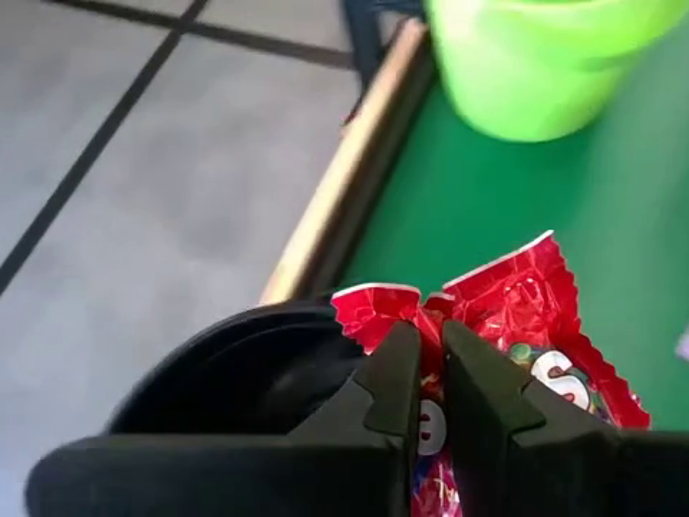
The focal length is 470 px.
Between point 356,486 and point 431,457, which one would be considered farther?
point 431,457

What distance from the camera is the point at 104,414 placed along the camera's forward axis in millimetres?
1262

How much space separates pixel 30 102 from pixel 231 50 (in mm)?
788

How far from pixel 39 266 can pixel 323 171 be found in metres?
0.92

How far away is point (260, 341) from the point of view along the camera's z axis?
0.18m

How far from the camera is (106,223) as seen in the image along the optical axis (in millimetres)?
1504

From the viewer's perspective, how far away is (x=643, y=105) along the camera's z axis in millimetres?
283

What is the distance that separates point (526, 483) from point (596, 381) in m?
0.06

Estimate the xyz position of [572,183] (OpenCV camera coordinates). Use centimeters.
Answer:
(14.1, -4.7, 27.6)

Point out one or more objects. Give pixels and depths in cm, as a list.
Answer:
- creased wrapper (493,310): 10.6 cm

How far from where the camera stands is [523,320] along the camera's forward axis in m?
0.10

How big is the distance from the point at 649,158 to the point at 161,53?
6.050 ft

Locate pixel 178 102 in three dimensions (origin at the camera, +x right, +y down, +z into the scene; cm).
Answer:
(-55.8, -52.9, 163.5)

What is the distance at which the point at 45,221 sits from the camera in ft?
5.15

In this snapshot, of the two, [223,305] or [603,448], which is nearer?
[603,448]

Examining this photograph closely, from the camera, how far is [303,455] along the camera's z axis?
3.5 cm

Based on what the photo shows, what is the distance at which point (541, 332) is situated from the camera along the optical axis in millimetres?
104

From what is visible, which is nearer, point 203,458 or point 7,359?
point 203,458
